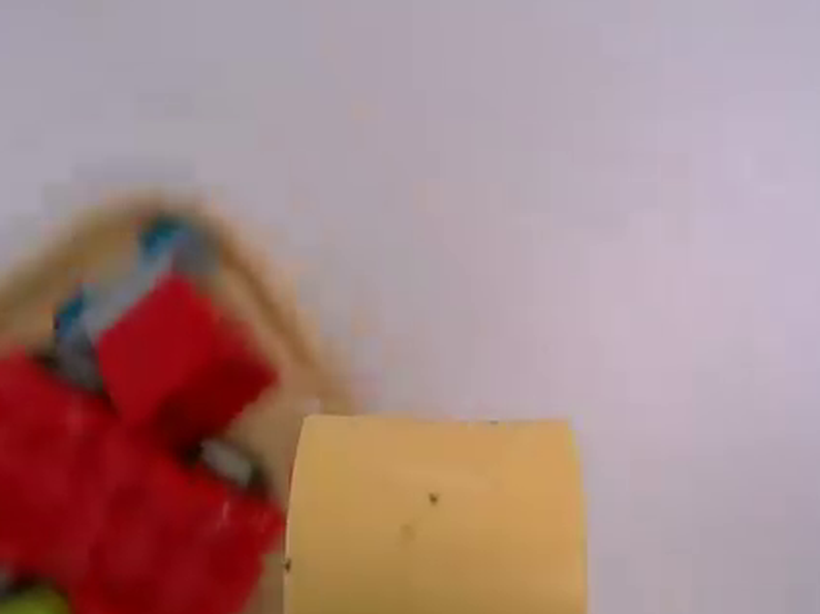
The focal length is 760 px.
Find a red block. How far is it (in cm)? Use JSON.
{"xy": [183, 370], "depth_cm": 19.2}
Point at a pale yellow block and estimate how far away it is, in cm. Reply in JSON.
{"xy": [437, 574], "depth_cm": 7.9}
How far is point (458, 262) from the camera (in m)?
0.215
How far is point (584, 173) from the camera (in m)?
0.210
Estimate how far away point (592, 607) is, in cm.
23.1
